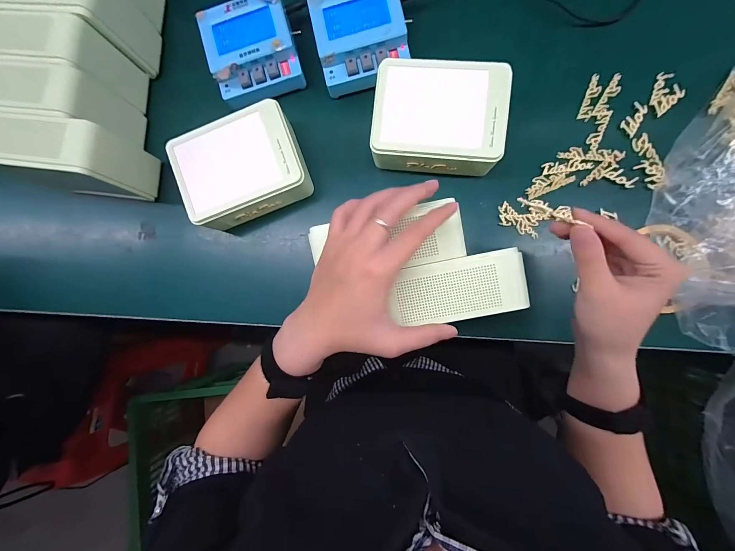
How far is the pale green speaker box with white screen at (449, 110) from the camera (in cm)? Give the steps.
Opposite edges: (372, 115), (509, 115)
Actual span: about 15.4 cm
Apparent span = 509 - 372 = 137 px
Focal length: about 310 px
Depth = focal length * actual span / apparent span = 310 * 15.4 / 137 = 34.8 cm
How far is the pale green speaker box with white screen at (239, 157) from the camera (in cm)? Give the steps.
Opposite edges: (179, 190), (298, 143)
Actual span: about 15.2 cm
Apparent span = sqrt((298 - 179)^2 + (190 - 143)^2) = 128 px
Depth = focal length * actual span / apparent span = 310 * 15.2 / 128 = 36.8 cm
